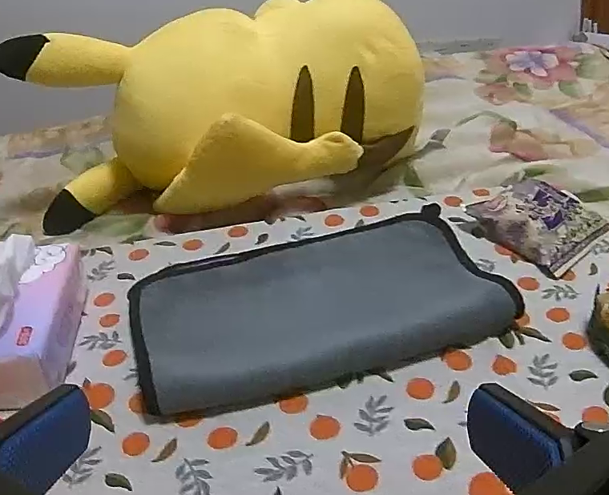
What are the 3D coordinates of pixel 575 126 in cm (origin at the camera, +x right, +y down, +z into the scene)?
(42.2, -18.8, 84.7)

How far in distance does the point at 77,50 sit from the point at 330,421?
49.1 centimetres

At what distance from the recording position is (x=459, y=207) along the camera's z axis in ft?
2.093

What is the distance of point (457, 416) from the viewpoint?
1.288 ft

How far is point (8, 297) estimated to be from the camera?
401mm

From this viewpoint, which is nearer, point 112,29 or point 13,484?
point 13,484

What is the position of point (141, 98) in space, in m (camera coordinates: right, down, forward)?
(-0.180, -0.166, 0.633)

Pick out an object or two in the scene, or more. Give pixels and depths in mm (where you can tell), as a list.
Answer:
- pink tissue box (16, 327): 407 mm
- orange-print cloth (326, 467): 365 mm
- yellow plush toy (269, 106)
- purple snack bag (538, 214): 552 mm

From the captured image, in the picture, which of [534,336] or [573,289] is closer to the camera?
[534,336]

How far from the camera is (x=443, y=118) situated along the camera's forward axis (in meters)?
0.875

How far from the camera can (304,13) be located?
685 millimetres

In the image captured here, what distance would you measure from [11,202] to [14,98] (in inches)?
40.28

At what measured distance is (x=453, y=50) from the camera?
1.805 metres

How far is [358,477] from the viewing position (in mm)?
355

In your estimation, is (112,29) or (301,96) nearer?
(301,96)

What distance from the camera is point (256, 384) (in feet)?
1.350

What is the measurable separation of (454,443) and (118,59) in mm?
537

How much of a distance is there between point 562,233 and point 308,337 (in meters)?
0.277
